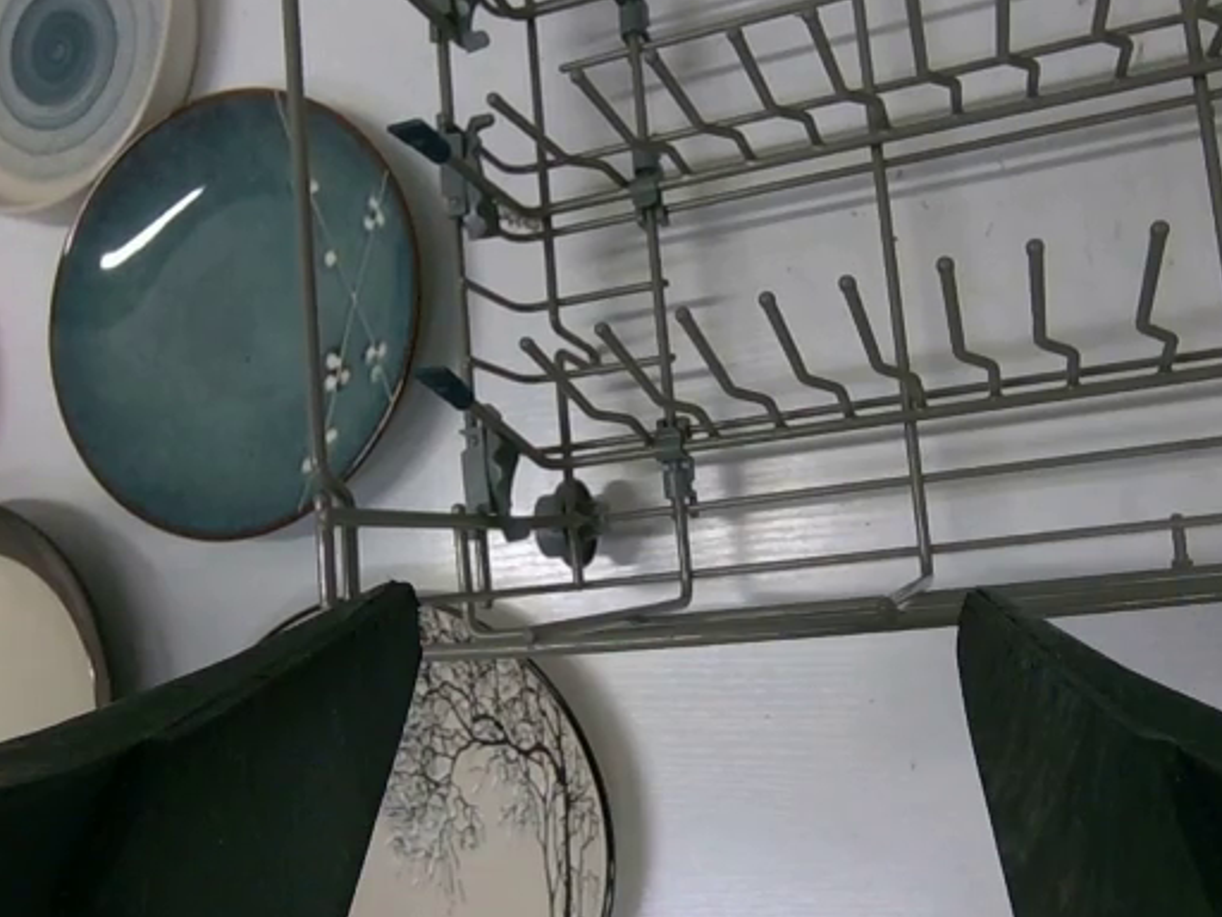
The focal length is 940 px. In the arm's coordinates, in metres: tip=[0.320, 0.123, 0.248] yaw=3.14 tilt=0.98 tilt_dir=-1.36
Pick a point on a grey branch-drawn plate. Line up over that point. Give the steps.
Grey branch-drawn plate: pixel (478, 915)
Where the gripper would land: (889, 580)
Offset right in the image: about -0.181 m
Offset up in the image: about -0.148 m
Image right, in the arm's axes = (cos(yaw), sin(yaw)) = (cos(3.14), sin(3.14)) = (-1.000, 0.002)
Image up, in the arm's axes = (-sin(yaw), cos(yaw)) = (-0.002, -1.000)
Move = offset right * image right + offset up * image up = -0.181 * (-1.000, 0.002) + (-0.148) * (-0.002, -1.000) = (0.181, 0.148) m
Target = tip + move = (0.320, 0.123) + (0.181, 0.148) = (0.501, 0.271) m
Length of the move = sqrt(0.181^2 + 0.148^2) = 0.234 m
Lined up before the move (within 0.02 m)? 0.234 >= 0.02, so no
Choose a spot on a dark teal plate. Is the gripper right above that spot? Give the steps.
Dark teal plate: pixel (177, 316)
Where the gripper would land: (889, 580)
Offset right in the image: about -0.344 m
Offset up in the image: about 0.128 m
Image right, in the arm's axes = (cos(yaw), sin(yaw)) = (cos(3.14), sin(3.14)) = (-1.000, 0.002)
Image up, in the arm's axes = (-sin(yaw), cos(yaw)) = (-0.002, -1.000)
Move = offset right * image right + offset up * image up = -0.344 * (-1.000, 0.002) + 0.128 * (-0.002, -1.000) = (0.344, -0.129) m
Target = tip + move = (0.320, 0.123) + (0.344, -0.129) = (0.664, -0.006) m
Length of the move = sqrt(0.344^2 + (-0.129)^2) = 0.367 m
Lined up (within 0.02 m)? 0.367 >= 0.02, so no
